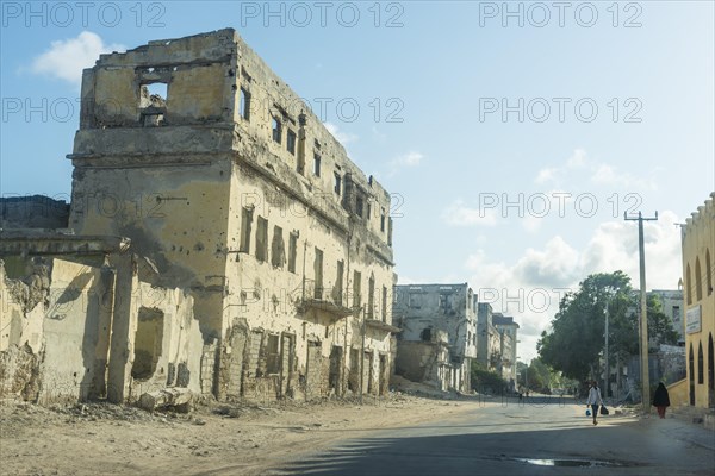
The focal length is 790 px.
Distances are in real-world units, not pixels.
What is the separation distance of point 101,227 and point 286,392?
8.64 m

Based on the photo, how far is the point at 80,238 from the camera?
18.4 m

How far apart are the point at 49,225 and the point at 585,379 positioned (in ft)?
187

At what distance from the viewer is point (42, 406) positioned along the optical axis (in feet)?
47.8

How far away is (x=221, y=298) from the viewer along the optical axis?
74.5 feet

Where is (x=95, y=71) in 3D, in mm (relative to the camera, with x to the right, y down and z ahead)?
(-8275, -5259, 24859)

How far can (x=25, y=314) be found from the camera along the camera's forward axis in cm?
1436

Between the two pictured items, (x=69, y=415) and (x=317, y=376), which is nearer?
(x=69, y=415)

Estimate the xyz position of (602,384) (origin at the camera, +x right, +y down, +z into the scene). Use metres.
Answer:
(23.49, 14.12, 75.38)

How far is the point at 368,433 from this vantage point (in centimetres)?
1748

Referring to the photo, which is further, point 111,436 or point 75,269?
point 75,269

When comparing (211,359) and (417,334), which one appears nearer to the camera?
(211,359)

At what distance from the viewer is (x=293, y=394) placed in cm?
2794

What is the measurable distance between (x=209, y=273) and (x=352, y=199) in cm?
1419

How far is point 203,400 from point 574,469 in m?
12.2

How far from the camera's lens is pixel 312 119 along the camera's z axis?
1226 inches

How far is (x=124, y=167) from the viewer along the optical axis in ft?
78.2

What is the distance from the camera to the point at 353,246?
36.4 m

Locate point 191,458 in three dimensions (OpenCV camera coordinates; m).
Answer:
(-2.52, 3.35, 11.91)

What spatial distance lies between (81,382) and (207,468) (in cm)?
659

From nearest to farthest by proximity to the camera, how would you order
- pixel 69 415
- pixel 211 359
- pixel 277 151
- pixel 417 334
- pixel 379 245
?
1. pixel 69 415
2. pixel 211 359
3. pixel 277 151
4. pixel 379 245
5. pixel 417 334

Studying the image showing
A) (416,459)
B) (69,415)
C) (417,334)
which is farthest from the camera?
(417,334)

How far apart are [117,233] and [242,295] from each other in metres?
4.15
